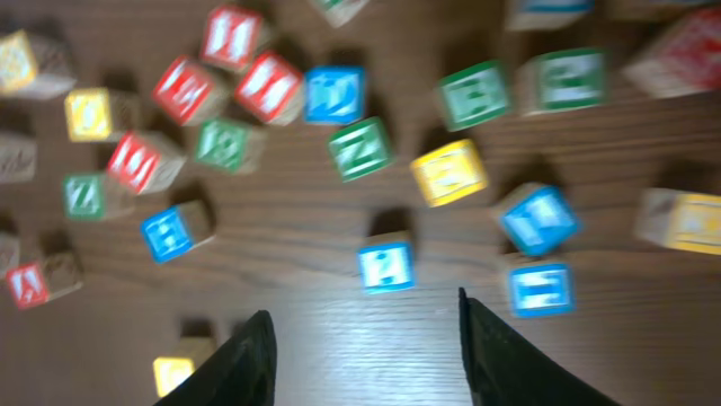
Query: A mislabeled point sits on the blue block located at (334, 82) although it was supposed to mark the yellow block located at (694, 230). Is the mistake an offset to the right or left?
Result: left
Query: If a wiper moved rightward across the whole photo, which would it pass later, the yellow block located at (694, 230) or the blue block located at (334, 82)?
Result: the yellow block
